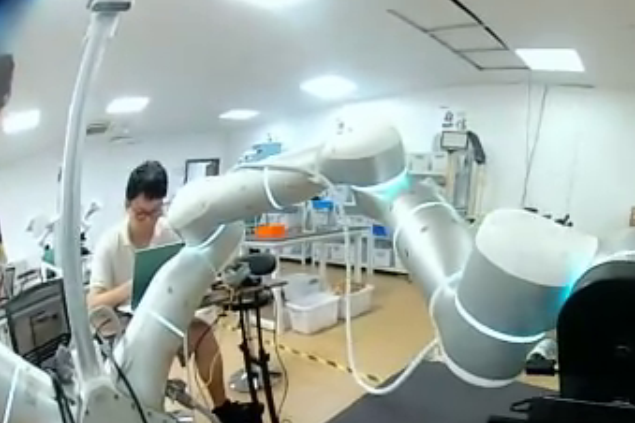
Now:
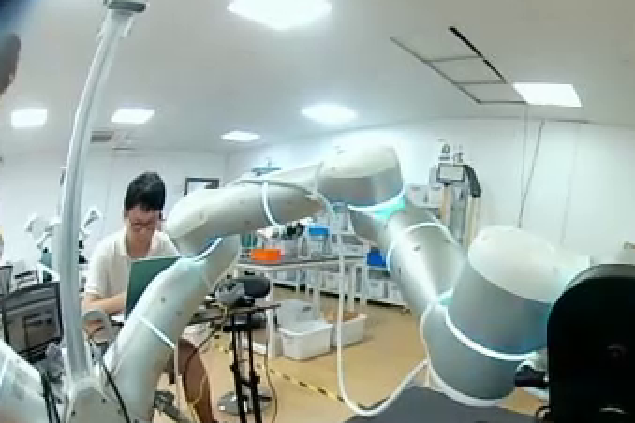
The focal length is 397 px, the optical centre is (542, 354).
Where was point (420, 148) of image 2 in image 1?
[422, 117]
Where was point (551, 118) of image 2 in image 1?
[555, 83]
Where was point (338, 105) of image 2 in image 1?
[337, 79]
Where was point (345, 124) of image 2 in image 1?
[345, 96]
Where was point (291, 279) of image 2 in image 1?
[296, 253]
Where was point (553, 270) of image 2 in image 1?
[561, 254]
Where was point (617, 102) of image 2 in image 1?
[621, 66]
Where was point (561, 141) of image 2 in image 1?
[565, 106]
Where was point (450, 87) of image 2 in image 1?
[451, 54]
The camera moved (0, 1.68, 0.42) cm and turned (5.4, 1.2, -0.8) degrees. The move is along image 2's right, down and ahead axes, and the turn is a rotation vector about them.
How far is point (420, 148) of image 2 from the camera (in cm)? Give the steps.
In image 1: (422, 117)
Lens distortion: too large to triangulate
Depth by eye ~ 419.3 cm
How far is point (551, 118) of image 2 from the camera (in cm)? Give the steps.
In image 1: (555, 83)
Lens distortion: too large to triangulate
Depth by eye ~ 379.0 cm
